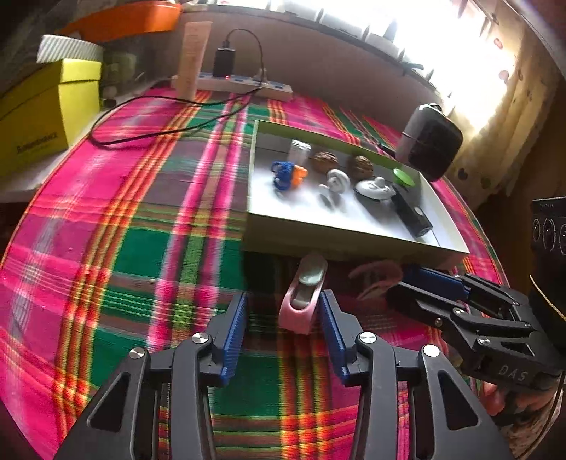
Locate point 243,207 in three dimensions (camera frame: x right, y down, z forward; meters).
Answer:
(-0.032, -0.027, 0.172)

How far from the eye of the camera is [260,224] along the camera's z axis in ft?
0.41

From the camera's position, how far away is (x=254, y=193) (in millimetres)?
183

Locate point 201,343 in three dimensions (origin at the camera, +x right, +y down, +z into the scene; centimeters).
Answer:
(-3.2, 4.0, 7.3)

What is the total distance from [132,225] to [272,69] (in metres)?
0.54

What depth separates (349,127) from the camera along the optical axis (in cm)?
38.9

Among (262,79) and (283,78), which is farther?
(283,78)

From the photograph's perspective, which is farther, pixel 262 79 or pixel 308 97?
pixel 308 97

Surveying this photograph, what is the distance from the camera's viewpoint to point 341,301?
0.476 feet

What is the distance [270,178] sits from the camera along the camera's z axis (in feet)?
0.66

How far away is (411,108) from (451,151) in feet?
1.29

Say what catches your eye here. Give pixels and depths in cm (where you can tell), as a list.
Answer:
- power strip (244, 83): 34.3 cm
- tray (336, 242): 14.2 cm
- yellow box (39, 117)

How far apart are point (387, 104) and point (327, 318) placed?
0.70 m

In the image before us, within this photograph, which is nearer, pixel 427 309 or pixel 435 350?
pixel 435 350

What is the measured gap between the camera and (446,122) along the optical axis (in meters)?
0.25

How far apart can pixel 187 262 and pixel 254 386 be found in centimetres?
8.6

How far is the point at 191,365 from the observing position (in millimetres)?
62

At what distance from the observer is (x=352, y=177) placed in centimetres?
24.6
